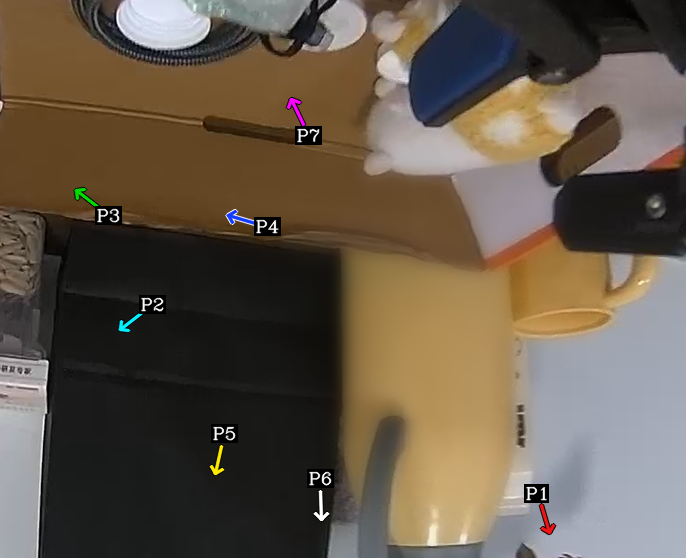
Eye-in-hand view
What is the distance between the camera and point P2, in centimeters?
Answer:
52 cm
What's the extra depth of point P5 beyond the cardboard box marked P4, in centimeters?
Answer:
16 cm
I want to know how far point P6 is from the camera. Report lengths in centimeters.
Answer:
57 cm
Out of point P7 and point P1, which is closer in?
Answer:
Point P7
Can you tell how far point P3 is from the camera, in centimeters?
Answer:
34 cm
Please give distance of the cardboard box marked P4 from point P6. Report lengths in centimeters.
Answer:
32 cm
